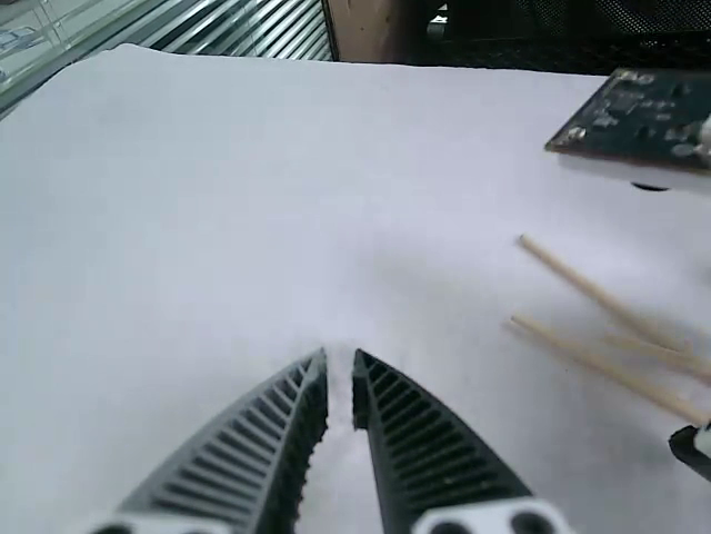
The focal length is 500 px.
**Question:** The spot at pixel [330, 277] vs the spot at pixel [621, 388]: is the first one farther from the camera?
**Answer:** Yes

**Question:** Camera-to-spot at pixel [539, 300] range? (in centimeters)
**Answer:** 24.9 cm

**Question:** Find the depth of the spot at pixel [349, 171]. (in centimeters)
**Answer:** 34.0 cm

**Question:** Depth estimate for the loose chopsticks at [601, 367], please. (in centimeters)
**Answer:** 22.1 cm

